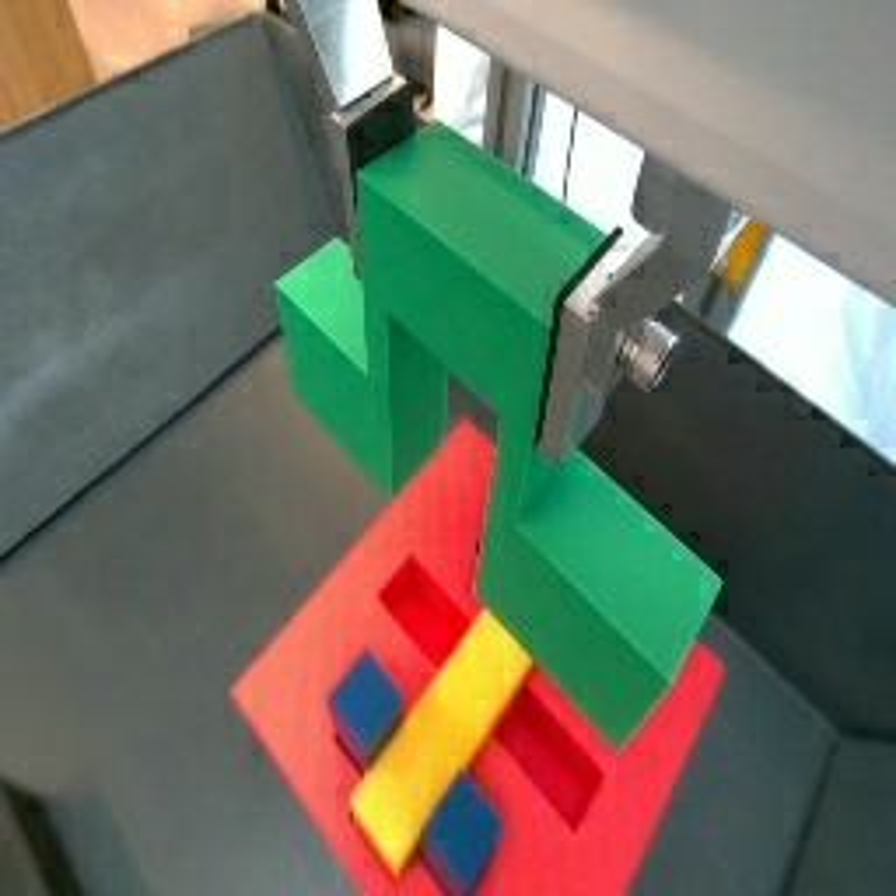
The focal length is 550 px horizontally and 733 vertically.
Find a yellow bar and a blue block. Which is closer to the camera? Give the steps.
Yellow bar: pixel (442, 733), depth ~ 31.0 cm
Blue block: pixel (463, 834), depth ~ 26.3 cm
Depths: 26.3 < 31.0
Closer to the camera: blue block
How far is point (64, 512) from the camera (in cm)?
45.2
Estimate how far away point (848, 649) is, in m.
0.375
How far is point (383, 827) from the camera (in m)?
0.288
